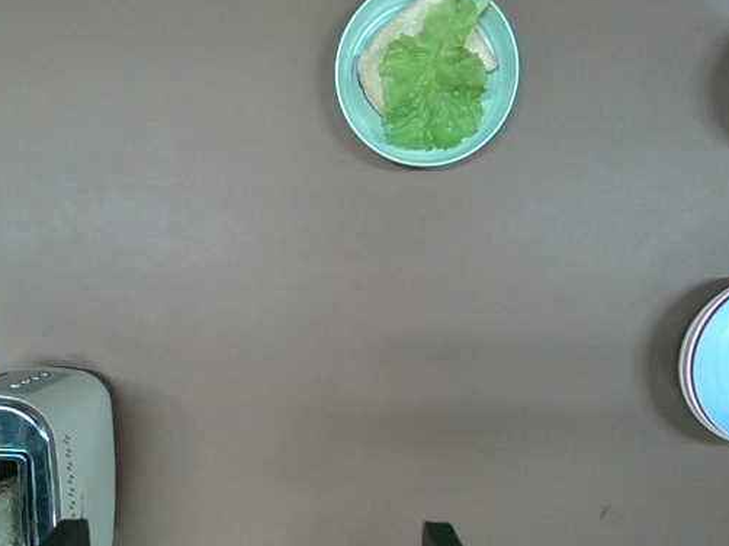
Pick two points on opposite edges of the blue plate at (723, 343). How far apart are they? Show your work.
True size ~ 14.3 cm
Edge pixels: (721, 305), (721, 432)
Apparent size = 432 - 305 = 127 px
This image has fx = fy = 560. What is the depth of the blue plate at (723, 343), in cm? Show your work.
Distance from the camera = focal length * true size / apparent size = 560 * 14.3 / 127 = 63.1 cm
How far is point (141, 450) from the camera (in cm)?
68.5
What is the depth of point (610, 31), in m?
0.614
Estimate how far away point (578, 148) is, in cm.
63.1
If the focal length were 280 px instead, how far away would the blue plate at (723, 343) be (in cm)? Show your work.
Distance from the camera = focal length * true size / apparent size = 280 * 14.3 / 127 = 31.5 cm
